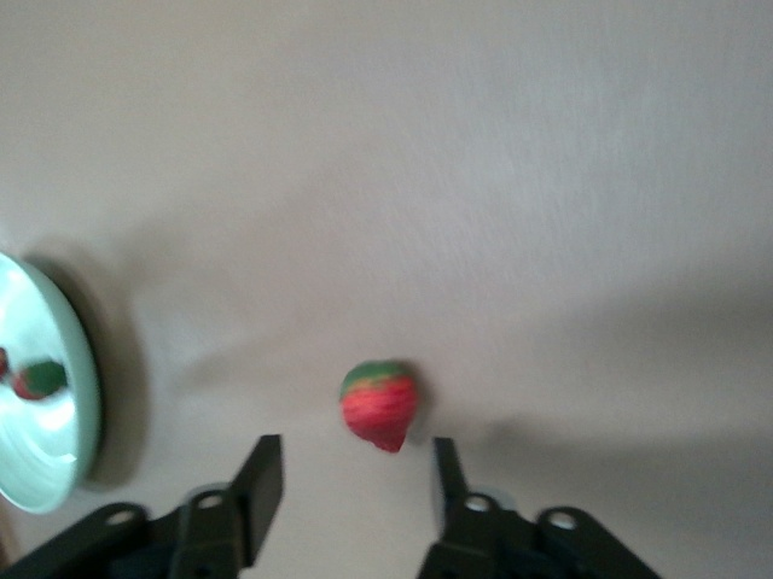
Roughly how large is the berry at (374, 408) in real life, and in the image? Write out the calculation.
Real size ≈ 3.6 cm
Opposite edges: (360, 438), (397, 361)
Apparent size = √((397 − 360)² + (438 − 361)²) = 85 px
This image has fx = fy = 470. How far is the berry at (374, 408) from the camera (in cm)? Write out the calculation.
Depth = focal length × real size / apparent size = 470 × 3.6 / 85 = 19.9 cm
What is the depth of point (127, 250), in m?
0.300
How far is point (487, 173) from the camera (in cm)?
18.0
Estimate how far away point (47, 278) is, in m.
0.330
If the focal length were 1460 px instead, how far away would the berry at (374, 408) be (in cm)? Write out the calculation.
Depth = focal length × real size / apparent size = 1460 × 3.6 / 85 = 61.8 cm
